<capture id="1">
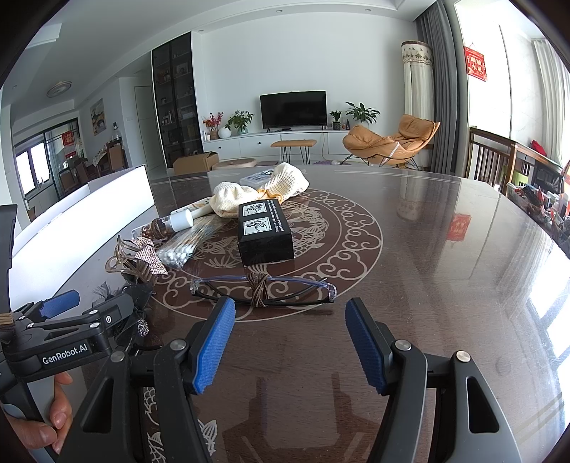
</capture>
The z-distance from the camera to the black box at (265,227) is 24.4 cm.
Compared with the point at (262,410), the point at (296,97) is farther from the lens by 243.9 cm.
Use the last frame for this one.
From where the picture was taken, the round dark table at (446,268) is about 20.5 cm away.
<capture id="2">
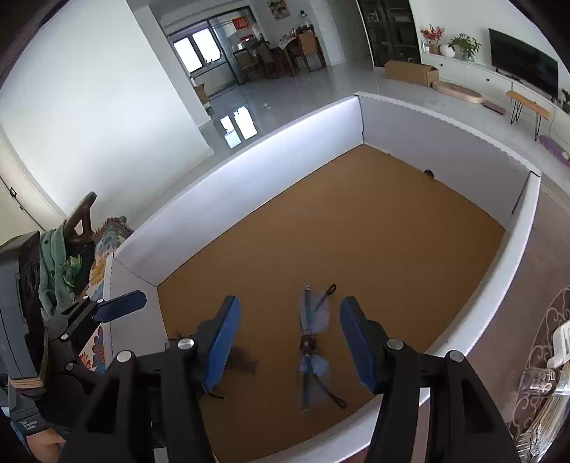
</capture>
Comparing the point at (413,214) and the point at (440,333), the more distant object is the point at (413,214).
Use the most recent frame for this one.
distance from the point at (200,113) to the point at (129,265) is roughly 321.1 cm
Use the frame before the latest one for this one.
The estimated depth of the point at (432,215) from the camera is 31.7 cm.
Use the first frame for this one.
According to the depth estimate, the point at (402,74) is 208.1 cm from the camera.
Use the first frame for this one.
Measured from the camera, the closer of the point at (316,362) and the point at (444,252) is the point at (316,362).
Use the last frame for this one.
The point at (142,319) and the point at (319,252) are 23.6 cm apart.
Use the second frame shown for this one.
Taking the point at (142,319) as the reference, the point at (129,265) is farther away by 3.7 cm.
